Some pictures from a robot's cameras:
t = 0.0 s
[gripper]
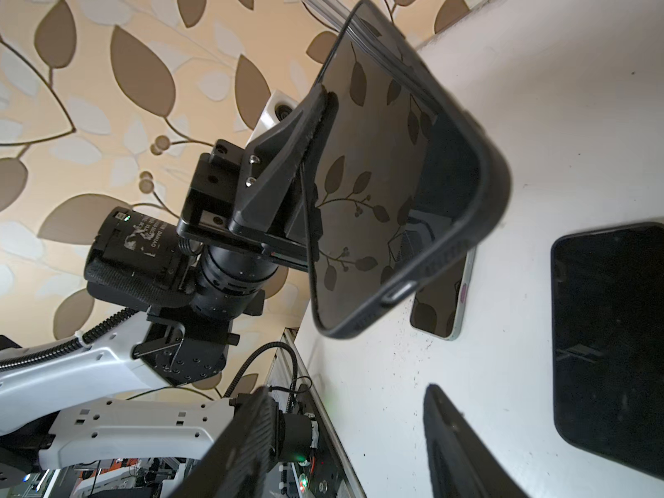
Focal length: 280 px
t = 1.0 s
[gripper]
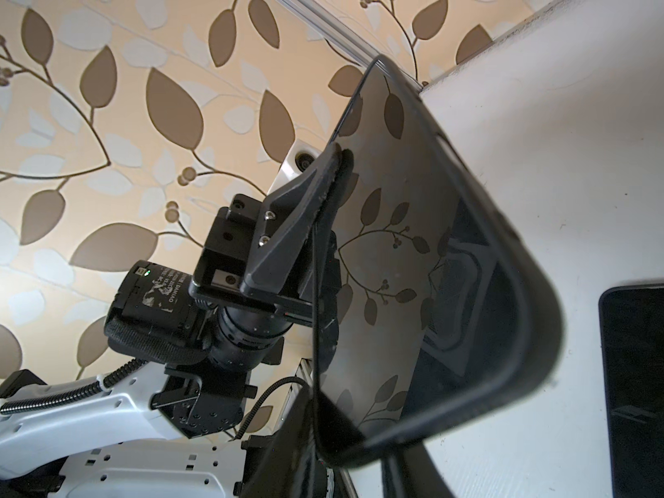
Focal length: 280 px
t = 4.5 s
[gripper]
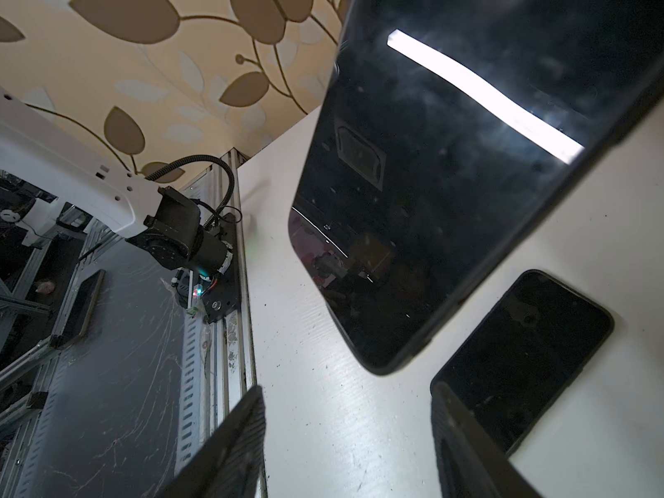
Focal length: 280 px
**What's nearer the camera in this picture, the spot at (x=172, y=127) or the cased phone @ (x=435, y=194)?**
The cased phone @ (x=435, y=194).

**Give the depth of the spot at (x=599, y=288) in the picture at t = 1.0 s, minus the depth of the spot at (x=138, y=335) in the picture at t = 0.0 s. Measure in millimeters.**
-45 mm.

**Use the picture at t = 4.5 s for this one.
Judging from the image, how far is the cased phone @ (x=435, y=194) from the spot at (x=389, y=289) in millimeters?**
Approximately 29 mm.

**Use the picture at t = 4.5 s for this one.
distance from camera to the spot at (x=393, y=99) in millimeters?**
Approximately 73 mm.

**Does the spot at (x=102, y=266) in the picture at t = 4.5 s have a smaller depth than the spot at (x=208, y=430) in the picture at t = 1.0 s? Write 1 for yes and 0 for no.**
0

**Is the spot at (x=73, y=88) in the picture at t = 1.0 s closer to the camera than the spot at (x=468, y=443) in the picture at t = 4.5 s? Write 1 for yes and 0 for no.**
0

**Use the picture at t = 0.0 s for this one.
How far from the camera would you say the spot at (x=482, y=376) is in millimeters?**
Approximately 268 mm.

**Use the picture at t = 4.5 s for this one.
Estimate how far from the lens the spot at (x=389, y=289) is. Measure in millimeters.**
Approximately 81 mm.

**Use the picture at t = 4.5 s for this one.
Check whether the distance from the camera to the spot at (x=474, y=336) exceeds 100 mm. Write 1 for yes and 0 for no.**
1

